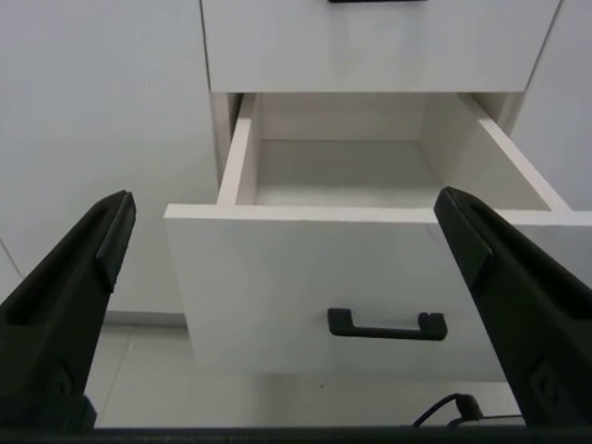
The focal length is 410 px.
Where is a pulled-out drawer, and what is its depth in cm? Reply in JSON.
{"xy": [289, 45], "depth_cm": 46.6}
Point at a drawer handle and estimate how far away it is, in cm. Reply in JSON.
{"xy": [431, 332], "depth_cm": 35.1}
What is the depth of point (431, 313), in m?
0.349
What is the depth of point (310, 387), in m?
0.782
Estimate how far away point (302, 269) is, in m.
0.318
